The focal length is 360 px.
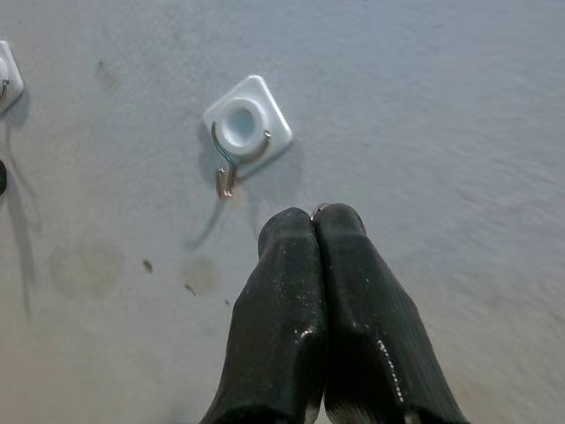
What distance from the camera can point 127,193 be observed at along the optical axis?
237mm

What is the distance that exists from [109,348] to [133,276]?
0.067 meters

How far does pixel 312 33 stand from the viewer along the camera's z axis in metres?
0.171

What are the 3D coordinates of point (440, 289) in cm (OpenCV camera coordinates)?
(7.1, 3.7, 16.0)

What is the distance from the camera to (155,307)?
240 millimetres

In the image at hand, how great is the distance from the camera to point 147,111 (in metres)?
0.221

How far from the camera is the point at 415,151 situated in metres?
0.157

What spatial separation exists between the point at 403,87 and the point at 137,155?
165mm

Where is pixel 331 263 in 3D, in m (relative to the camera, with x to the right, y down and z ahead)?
(0.010, 0.011, 0.070)

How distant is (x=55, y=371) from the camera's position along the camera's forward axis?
29.8 cm

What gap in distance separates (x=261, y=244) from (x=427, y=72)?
0.112 m

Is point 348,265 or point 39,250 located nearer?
point 348,265

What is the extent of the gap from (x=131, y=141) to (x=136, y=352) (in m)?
0.147

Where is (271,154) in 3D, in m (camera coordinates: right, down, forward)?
(-0.005, -0.028, 0.187)

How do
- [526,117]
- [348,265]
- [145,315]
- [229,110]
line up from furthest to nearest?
[145,315]
[229,110]
[526,117]
[348,265]

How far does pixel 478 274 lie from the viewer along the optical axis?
0.499 feet

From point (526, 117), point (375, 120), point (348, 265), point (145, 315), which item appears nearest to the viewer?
point (348, 265)

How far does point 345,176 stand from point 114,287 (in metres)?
0.186

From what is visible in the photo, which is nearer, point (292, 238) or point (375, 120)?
point (292, 238)

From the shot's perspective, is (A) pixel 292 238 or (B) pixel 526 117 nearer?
(A) pixel 292 238

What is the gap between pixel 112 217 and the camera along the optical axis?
24.6 cm

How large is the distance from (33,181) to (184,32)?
7.01 inches

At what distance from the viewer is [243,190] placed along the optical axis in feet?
0.647
